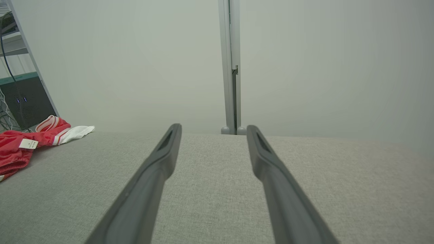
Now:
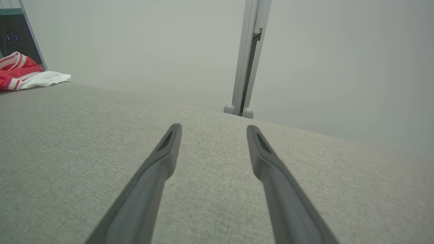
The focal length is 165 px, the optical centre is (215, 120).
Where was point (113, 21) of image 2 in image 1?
[120, 78]
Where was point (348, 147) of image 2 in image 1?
[311, 142]
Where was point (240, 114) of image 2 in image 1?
[235, 133]
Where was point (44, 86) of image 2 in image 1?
[78, 139]
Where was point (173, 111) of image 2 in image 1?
[182, 139]
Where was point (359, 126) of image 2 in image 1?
[333, 124]
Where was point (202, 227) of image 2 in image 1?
[215, 202]
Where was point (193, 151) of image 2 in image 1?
[202, 163]
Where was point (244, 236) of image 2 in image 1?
[240, 203]
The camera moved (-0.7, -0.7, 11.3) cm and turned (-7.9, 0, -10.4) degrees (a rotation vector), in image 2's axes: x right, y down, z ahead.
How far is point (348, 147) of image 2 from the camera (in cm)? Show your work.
In image 1: (311, 142)
Lens distortion: small
Corrected for the turn = (311, 142) rotated by (7.9, 0, 10.4) degrees = (306, 136)
Shift in x = 306 - 348 = -42 px
Pixels from centre = 306 - 215 = 91 px
Depth = (focal length * move right - pixels from centre * move ahead) / shift = (165 * (-0.7) - 91 * 11.3) / (-42) = (-115.5 - 1028.3) / (-42) = -1143.8 / (-42) = 27.2 cm
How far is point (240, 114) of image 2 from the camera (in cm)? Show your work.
In image 1: (235, 133)
Lens distortion: small
Corrected for the turn = (235, 133) rotated by (7.9, 0, 10.4) degrees = (234, 114)
Shift in x = 234 - 240 = -6 px, too small to triangulate
Depth ~ 61.7 cm
